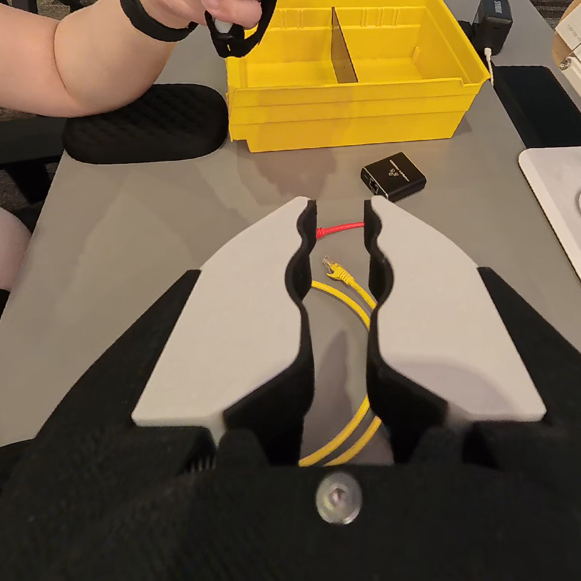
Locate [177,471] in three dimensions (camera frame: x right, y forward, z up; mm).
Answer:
(-15, 65, -25)

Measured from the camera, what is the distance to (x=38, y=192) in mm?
736

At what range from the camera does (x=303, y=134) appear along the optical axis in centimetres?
44.3

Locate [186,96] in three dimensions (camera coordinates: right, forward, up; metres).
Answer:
(-0.131, 0.490, 0.253)

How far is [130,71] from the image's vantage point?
0.397 m

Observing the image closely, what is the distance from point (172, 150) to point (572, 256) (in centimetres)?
46.6

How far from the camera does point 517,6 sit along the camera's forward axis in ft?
2.033

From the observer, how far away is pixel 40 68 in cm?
40.6

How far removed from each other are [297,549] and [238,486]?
1.1 cm

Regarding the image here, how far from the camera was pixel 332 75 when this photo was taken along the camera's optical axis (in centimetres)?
52.9

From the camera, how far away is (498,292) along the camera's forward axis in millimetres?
84

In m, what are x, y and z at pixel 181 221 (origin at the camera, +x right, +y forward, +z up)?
(-0.113, 0.431, 0.080)

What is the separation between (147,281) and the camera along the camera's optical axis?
1.320 ft

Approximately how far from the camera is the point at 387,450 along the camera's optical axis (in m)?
0.329
